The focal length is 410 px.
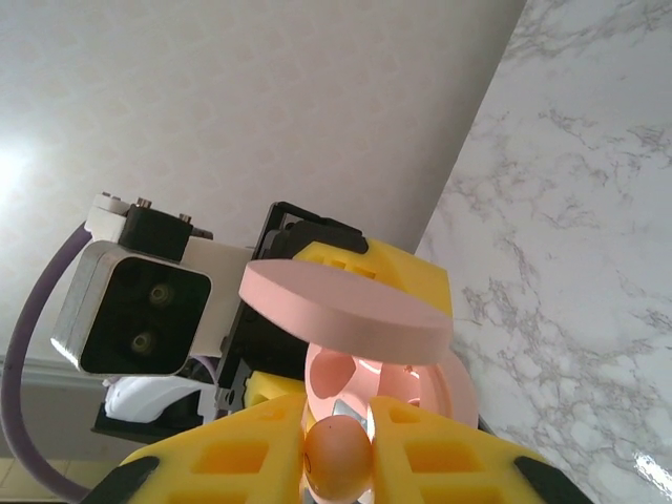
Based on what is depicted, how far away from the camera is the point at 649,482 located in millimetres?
339

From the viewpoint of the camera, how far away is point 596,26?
0.494m

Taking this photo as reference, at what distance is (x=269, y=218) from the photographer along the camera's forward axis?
0.185m

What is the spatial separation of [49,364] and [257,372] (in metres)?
0.738

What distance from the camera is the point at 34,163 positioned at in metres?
0.582

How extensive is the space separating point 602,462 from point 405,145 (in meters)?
0.539

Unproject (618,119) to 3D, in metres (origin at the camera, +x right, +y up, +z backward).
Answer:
(0.304, 0.144, -0.440)

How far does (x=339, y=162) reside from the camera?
0.710 metres

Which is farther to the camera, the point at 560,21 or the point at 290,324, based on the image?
the point at 560,21

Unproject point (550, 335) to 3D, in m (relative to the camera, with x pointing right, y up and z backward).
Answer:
(0.238, -0.093, -0.456)

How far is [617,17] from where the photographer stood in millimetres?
471

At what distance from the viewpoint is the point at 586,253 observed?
43.9 centimetres

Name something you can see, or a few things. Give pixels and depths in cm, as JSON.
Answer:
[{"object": "earbud", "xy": [338, 457], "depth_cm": 8.1}, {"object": "open case", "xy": [362, 378], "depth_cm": 11.6}]

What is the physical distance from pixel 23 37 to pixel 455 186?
64.5cm

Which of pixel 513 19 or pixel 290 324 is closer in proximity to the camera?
pixel 290 324

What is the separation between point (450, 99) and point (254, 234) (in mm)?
421

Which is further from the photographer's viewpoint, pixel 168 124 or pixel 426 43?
pixel 426 43

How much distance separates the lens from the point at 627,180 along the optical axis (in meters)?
0.416
